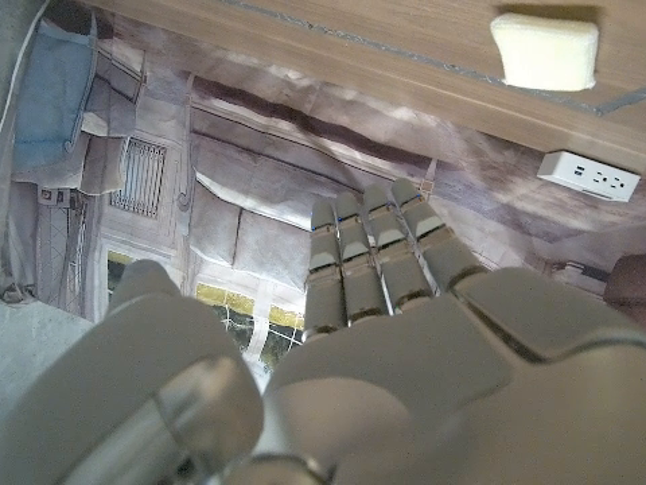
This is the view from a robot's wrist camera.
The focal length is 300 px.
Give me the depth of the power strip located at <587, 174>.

20.1 inches or so.

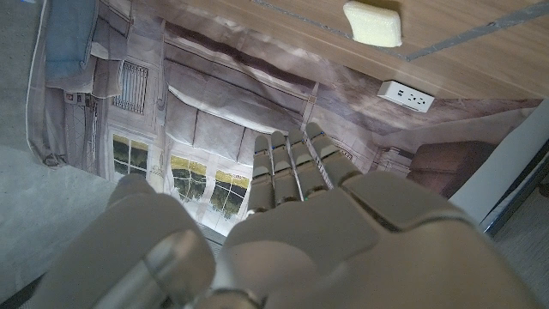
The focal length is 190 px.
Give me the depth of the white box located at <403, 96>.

23.1 inches or so.

